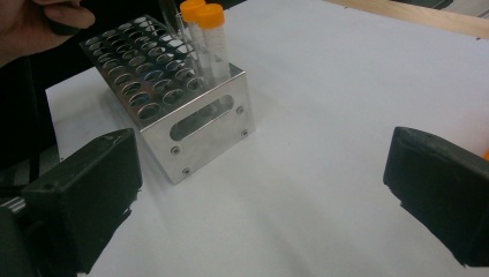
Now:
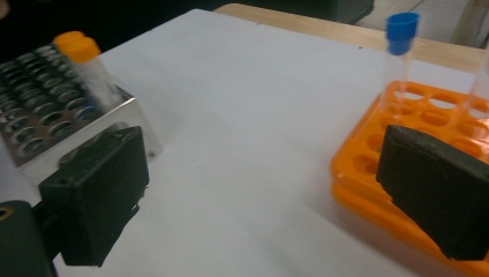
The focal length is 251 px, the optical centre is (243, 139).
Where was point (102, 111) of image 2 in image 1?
[212, 82]
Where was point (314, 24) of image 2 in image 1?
[409, 11]
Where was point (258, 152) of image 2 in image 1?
[362, 143]
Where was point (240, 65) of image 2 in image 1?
[330, 49]
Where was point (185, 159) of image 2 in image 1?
[279, 141]
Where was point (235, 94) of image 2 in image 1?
[328, 79]
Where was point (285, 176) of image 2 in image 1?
hidden
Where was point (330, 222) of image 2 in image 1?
hidden
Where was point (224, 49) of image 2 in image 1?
[309, 31]
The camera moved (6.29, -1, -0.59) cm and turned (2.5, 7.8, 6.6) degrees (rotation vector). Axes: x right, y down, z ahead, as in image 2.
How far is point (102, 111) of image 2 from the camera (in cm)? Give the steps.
Same point in image 1: (212, 82)
Lens distortion: small
Without the rotation = (212, 82) rotated by (-2.5, -7.8, -6.6) degrees = (171, 98)
Disparity in x = 171 - 102 = 69 px
Pixels from centre = 171 - 243 = -72 px
Depth = (focal length * move right - pixels from centre * move ahead) / disparity = (251 * 6.29 - (-72) * (-0.59)) / 69 = (1578.79 - 42.48) / 69 = 1536.31 / 69 = 22.3 cm
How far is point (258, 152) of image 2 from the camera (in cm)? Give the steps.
Same point in image 1: (362, 143)
Lens distortion: small
Without the rotation = (362, 143) rotated by (-2.5, -7.8, -6.6) degrees = (323, 142)
Disparity in x = 323 - 258 = 65 px
Pixels from centre = 323 - 243 = 80 px
Depth = (focal length * move right - pixels from centre * move ahead) / disparity = (251 * 6.29 - 80 * (-0.59)) / 65 = (1578.79 - (-47.2)) / 65 = 1625.99 / 65 = 25.0 cm
